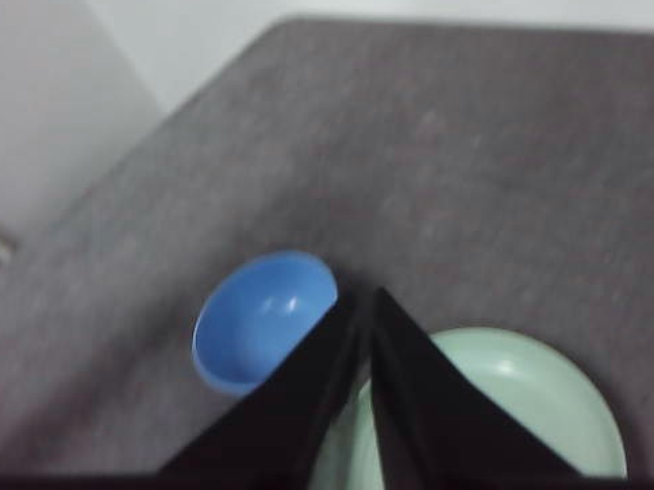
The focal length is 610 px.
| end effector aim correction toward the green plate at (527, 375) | Right: 12.6 centimeters, down: 24.9 centimeters |
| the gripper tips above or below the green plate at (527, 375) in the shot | Above |
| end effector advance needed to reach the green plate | 27.3 centimeters |
